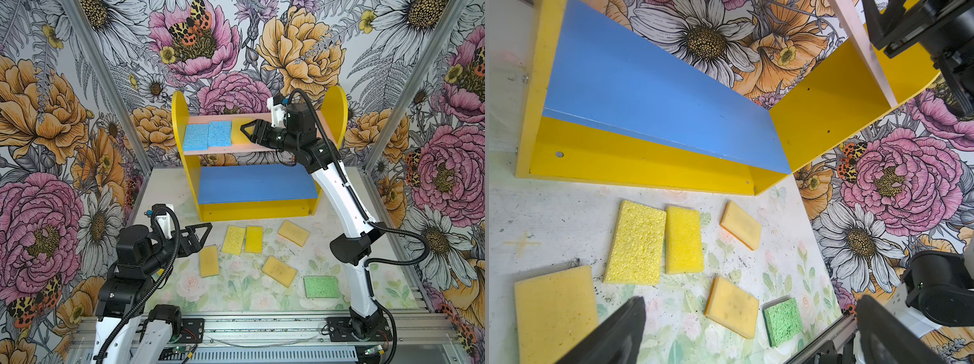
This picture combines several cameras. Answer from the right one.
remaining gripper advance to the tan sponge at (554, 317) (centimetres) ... 10.0
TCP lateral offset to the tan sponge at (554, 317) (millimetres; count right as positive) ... -223
